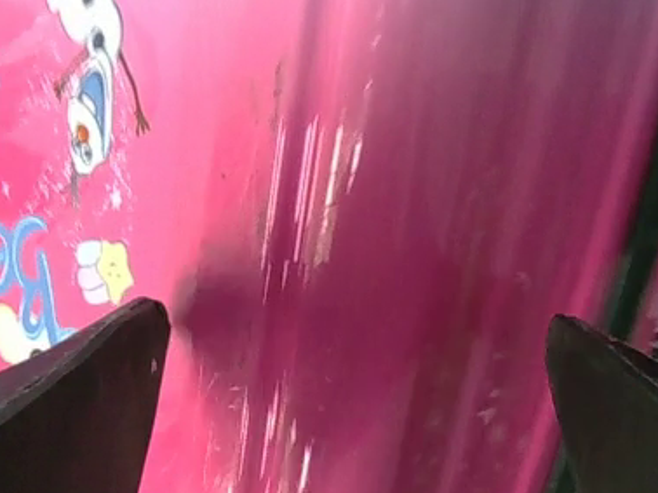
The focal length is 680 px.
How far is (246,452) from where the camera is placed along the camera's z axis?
5.70 inches

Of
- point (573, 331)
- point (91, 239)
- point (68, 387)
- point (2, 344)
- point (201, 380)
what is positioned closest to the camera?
point (68, 387)

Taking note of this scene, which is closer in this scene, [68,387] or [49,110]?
[68,387]

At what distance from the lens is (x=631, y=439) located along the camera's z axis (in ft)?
0.34

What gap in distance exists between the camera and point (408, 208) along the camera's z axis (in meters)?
0.12

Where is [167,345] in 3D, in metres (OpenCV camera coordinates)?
(-0.036, 0.022, 0.154)

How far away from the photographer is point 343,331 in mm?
130

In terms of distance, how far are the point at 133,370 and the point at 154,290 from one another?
0.03 metres

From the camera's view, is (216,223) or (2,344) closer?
(216,223)

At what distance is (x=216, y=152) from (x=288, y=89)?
0.076 feet

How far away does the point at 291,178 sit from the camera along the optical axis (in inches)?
4.97

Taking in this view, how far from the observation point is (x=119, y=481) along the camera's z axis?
0.12 metres

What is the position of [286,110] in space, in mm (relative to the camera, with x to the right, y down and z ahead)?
(-8, -25, 125)

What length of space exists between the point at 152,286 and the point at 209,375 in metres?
0.03

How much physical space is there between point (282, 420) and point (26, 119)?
116 millimetres

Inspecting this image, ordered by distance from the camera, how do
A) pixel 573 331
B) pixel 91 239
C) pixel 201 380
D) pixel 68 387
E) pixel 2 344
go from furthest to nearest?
pixel 2 344
pixel 91 239
pixel 201 380
pixel 573 331
pixel 68 387

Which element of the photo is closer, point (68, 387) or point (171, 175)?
point (68, 387)

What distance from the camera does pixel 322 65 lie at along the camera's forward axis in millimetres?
119

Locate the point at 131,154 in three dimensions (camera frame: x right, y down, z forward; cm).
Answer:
(-4.6, -2.1, 16.0)

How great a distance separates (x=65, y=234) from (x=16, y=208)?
1.12 inches

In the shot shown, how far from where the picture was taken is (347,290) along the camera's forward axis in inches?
5.03

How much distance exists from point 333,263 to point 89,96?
0.08m

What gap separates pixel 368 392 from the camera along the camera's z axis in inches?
5.25
